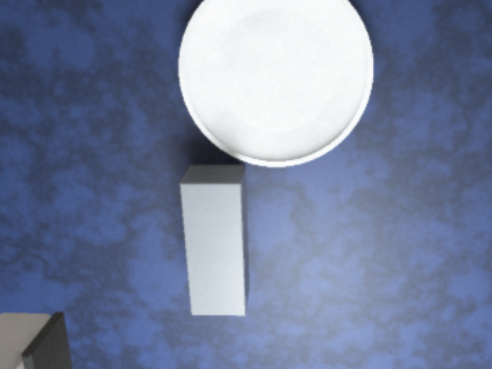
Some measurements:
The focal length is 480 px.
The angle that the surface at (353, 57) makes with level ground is 21 deg.
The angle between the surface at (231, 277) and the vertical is 90 deg.
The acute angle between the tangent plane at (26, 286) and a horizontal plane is 0 deg.
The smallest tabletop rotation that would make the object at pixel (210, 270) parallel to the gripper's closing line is 89 deg.
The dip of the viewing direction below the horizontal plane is 68 deg.
